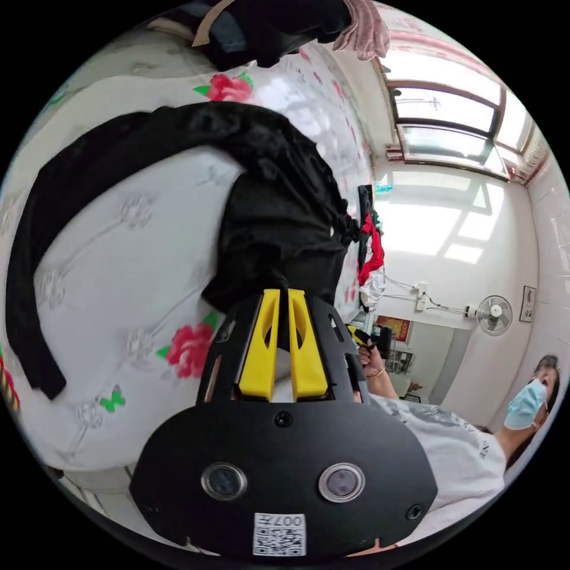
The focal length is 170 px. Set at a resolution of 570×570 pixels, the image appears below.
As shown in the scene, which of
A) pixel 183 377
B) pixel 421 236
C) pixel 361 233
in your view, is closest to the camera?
pixel 183 377

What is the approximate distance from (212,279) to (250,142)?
244mm

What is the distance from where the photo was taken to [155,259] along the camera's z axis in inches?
6.62

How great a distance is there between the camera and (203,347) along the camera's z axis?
239 mm

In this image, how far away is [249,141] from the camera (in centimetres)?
21.3

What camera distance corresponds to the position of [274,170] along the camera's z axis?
0.277 metres

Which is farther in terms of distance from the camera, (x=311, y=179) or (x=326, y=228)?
(x=326, y=228)

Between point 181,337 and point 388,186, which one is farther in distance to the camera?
point 388,186

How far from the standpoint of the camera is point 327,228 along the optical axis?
559 millimetres

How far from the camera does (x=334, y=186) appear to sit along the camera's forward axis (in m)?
0.553

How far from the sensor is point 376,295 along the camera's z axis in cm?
136.3

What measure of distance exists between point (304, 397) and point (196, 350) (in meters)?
0.228

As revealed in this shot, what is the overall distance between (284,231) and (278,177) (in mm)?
121

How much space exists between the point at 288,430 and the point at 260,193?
0.342m

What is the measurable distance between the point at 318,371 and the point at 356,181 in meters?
1.366

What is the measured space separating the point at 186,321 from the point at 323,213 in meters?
0.497

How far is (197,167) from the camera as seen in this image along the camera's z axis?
184mm

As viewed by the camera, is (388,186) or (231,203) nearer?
(231,203)

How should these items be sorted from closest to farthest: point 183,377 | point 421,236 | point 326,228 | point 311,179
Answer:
point 183,377
point 311,179
point 326,228
point 421,236

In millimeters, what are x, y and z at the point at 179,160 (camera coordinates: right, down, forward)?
(-147, -178, 159)

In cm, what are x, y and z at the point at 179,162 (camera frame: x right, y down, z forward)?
(-14.7, -17.4, 16.1)

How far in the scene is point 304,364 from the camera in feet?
0.233

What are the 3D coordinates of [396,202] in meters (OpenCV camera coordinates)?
(1.569, -1.249, 1.876)
